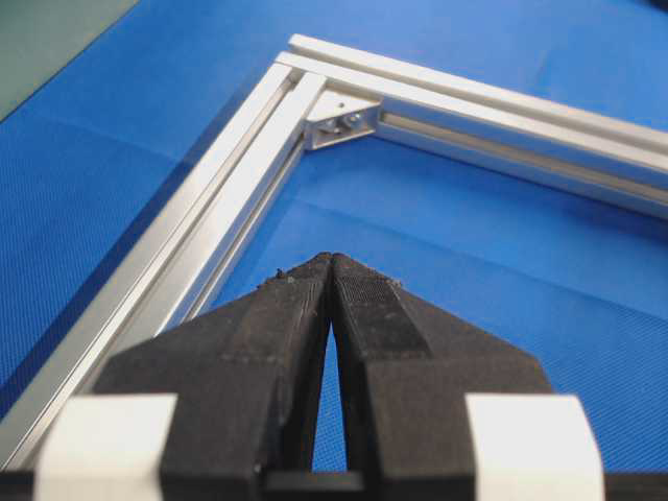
If I'm looking through this camera, how far away is the corner bracket at x=339, y=117? About 33.5 centimetres.
Work out how far the spot at pixel x=32, y=329 is from the camera's viewpoint. I'd say 26.4 centimetres.
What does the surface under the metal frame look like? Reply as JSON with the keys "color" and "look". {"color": "blue", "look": "woven, fabric-like"}
From the corner bracket at x=339, y=117, how far is the spot at pixel x=148, y=351? 26.9 centimetres
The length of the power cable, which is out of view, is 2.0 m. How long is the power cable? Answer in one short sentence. The power cable is 2.0 m long.
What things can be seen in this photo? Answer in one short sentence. A black and white gripper, a silver metal frame with a bracket in its corner, and a blue fabric-like surface are in view.
Can you tell me which is farther away, the spot at pixel x=342, y=16 or the spot at pixel x=550, y=307? The spot at pixel x=342, y=16 is the farther one.
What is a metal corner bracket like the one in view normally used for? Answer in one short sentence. It is normally used to join two bars firmly at an angle.
